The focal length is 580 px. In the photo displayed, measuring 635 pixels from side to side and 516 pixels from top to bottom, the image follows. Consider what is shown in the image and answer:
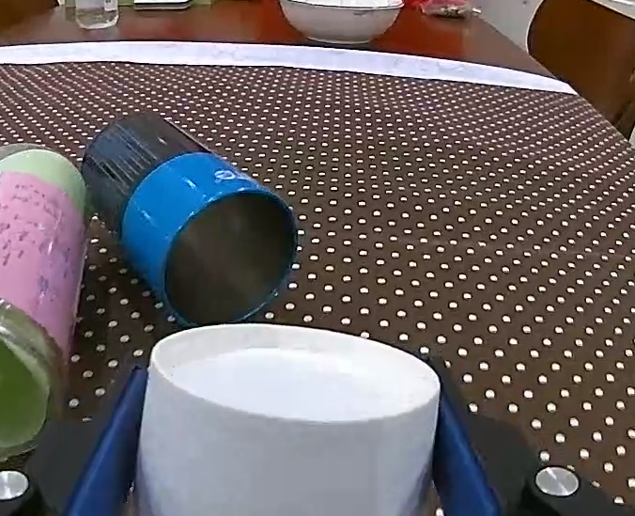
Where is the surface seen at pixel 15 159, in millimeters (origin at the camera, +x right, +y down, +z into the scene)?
(-137, -44, 237)

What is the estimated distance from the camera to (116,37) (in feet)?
2.381

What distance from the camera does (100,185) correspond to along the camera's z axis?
26.1 cm

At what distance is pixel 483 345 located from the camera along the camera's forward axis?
0.252m

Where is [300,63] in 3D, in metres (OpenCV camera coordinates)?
(-0.017, -0.209, 0.604)

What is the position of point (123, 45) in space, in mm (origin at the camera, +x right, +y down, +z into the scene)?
(-237, -261, 655)

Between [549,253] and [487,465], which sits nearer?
[487,465]

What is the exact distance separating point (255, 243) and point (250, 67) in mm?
393

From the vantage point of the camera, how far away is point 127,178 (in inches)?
9.74

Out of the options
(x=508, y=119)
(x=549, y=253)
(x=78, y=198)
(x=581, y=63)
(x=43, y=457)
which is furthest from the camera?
(x=581, y=63)

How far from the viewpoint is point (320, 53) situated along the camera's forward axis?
62.4 cm

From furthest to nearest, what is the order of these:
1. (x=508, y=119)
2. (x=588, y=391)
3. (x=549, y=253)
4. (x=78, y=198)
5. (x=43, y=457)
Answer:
(x=508, y=119), (x=549, y=253), (x=78, y=198), (x=588, y=391), (x=43, y=457)

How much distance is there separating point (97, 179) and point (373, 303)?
14.5 centimetres

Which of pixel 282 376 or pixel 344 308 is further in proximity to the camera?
pixel 344 308

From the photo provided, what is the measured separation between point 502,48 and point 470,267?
1.991 feet

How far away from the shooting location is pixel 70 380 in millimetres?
219

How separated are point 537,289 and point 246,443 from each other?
0.240 m

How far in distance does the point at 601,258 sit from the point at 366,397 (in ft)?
0.904

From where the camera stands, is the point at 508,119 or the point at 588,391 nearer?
the point at 588,391

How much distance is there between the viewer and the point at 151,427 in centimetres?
9.8

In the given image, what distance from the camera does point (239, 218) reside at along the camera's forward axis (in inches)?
9.47

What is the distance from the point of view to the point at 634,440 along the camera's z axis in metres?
0.205

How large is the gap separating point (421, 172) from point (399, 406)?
1.040 feet
